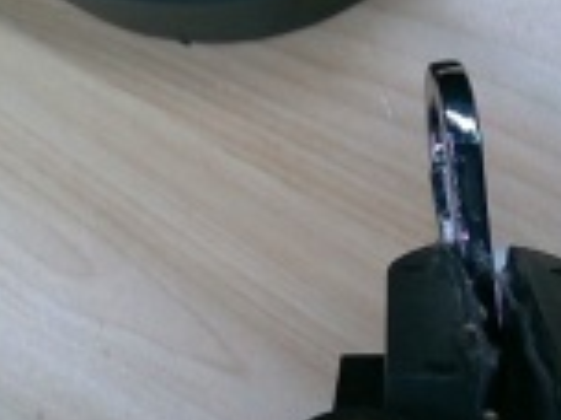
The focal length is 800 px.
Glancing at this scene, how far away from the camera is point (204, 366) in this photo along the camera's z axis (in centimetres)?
21.9

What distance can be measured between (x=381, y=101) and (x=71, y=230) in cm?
9.1

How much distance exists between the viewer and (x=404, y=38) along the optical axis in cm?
22.1

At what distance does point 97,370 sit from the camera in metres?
0.224

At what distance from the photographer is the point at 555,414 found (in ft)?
0.245

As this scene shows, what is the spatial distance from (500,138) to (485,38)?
0.090 ft

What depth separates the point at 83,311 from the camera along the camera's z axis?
227 mm

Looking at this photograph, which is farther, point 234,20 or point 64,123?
point 64,123

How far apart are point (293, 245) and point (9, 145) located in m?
0.083

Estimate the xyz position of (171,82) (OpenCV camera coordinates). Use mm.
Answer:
(-28, -34, 230)

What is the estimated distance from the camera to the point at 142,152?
22.9 centimetres

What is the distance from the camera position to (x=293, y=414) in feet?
0.700

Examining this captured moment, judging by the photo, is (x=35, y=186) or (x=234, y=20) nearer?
(x=234, y=20)

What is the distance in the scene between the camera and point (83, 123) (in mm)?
233

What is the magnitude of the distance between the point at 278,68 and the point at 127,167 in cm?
4.9

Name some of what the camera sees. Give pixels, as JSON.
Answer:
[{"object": "shiny metal clip", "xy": [459, 160]}]

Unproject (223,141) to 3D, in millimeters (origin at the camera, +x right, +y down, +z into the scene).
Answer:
(-14, -18, 226)
